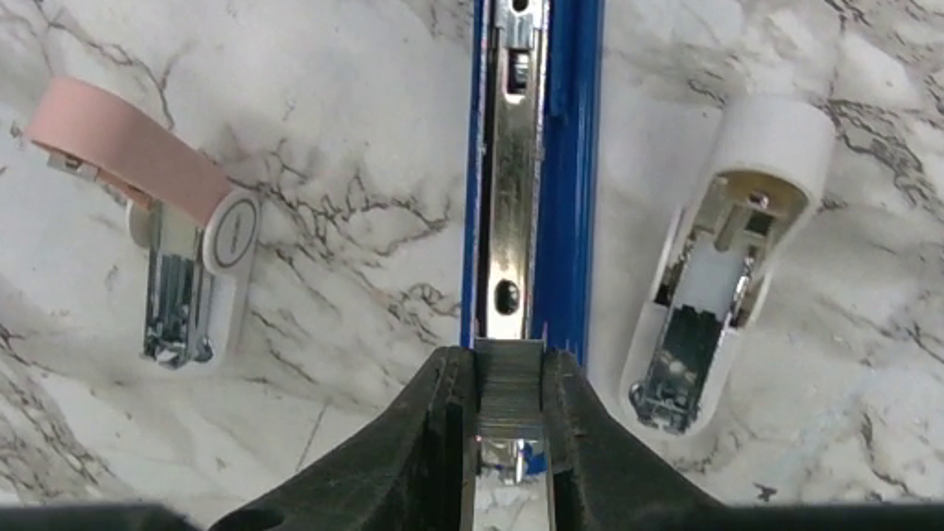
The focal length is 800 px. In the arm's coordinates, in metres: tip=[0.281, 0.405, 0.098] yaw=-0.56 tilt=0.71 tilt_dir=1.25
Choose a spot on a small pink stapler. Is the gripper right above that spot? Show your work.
Small pink stapler: at (192, 216)
Where the gripper would land: (511, 361)
Gap right in the picture ≈ -0.096 m
Gap up in the picture ≈ 0.020 m
Picture right, in the arm's axes = (cos(yaw), sin(yaw)) = (cos(-0.56), sin(-0.56)) = (0.847, -0.531)
Picture up, in the arm's axes = (-sin(yaw), cos(yaw)) = (0.531, 0.847)
Move = gap right · picture right + gap up · picture up = -0.096 · (0.847, -0.531) + 0.020 · (0.531, 0.847) = (-0.071, 0.068) m
Target = tip + move = (0.281, 0.405) + (-0.071, 0.068) = (0.210, 0.473) m
Distance to move = √((-0.071)² + 0.068²) = 0.098 m
Lined up (within 0.02 m)? 0.098 ≥ 0.02, so no
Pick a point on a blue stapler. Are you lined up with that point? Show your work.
Blue stapler: at (513, 17)
Where the gripper would land: (511, 361)
Gap right in the picture ≈ -0.009 m
Gap up in the picture ≈ 0.067 m
Picture right, in the arm's axes = (cos(yaw), sin(yaw)) = (cos(-0.56), sin(-0.56)) = (0.847, -0.531)
Picture up, in the arm's axes = (-sin(yaw), cos(yaw)) = (0.531, 0.847)
Move = gap right · picture right + gap up · picture up = -0.009 · (0.847, -0.531) + 0.067 · (0.531, 0.847) = (0.028, 0.062) m
Target = tip + move = (0.281, 0.405) + (0.028, 0.062) = (0.309, 0.467) m
Distance to move = √(0.028² + 0.062²) = 0.068 m
Lined up (within 0.02 m)? 0.068 ≥ 0.02, so no
